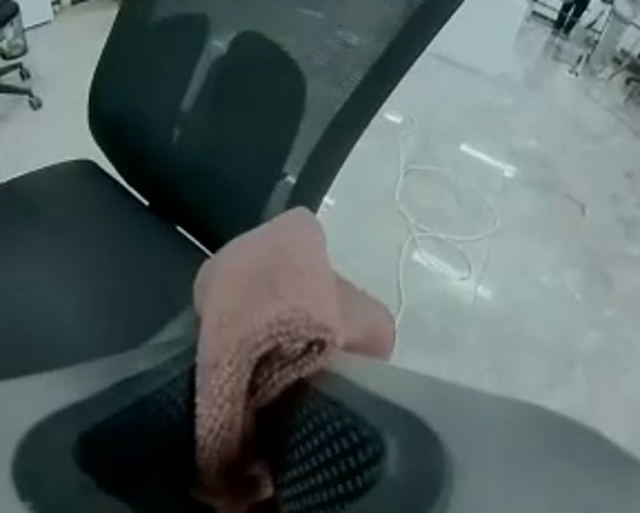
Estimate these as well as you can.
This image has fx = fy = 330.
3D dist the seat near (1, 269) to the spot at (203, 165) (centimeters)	32.0
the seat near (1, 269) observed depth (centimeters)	33.3
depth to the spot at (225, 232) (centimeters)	43.7
